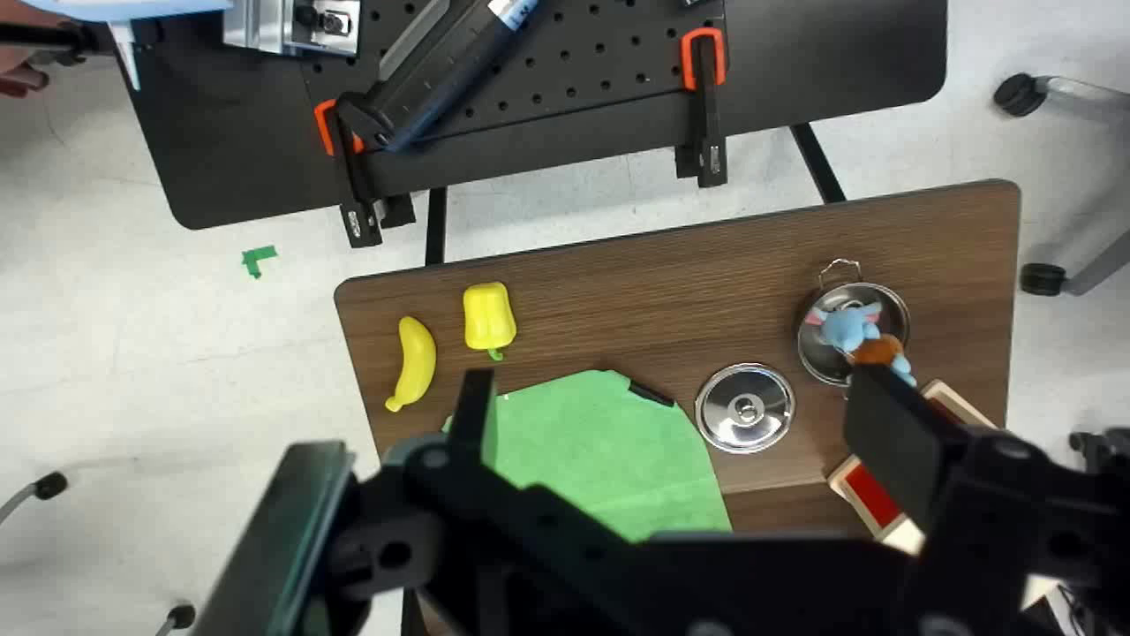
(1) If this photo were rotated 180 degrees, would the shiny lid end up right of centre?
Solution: no
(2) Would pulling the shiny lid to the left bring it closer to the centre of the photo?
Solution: yes
